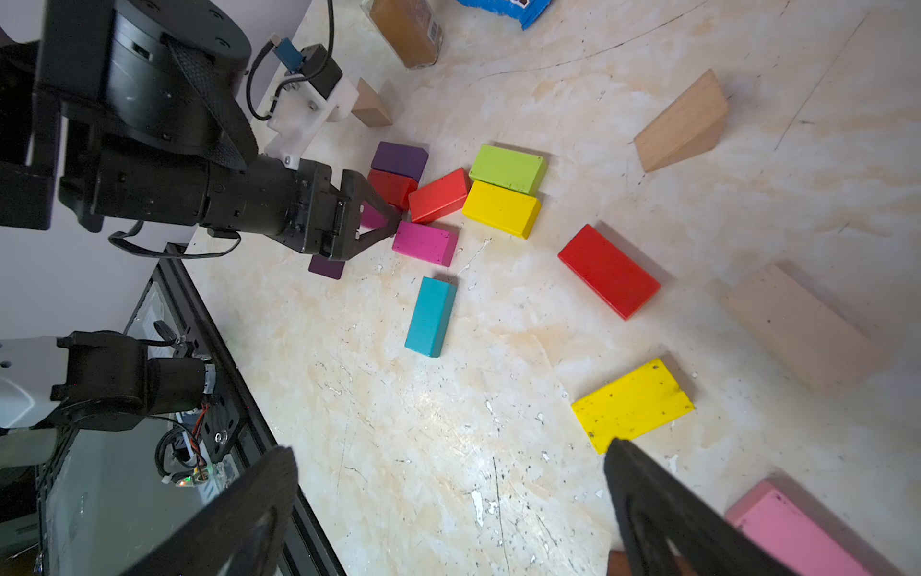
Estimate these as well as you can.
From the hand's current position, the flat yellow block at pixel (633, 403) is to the right.
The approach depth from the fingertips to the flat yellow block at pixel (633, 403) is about 8.2 centimeters.
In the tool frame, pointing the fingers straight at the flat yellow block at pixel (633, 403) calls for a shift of 11.2 centimeters to the right and 6.5 centimeters down.
